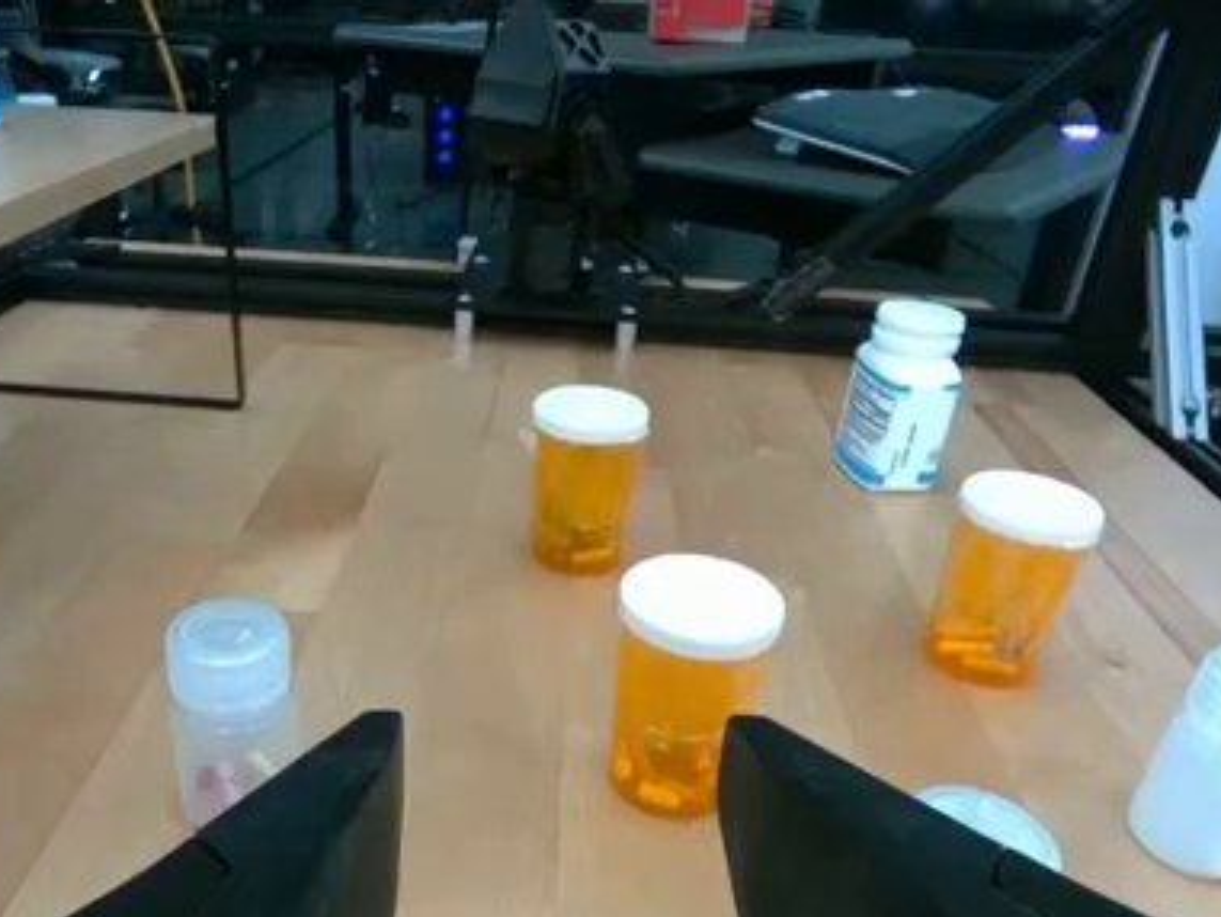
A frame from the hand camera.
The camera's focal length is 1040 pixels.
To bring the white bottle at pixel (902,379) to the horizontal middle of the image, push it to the left.
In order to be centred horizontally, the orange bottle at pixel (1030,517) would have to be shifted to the left.
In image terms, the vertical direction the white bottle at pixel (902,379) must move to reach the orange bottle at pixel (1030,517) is down.
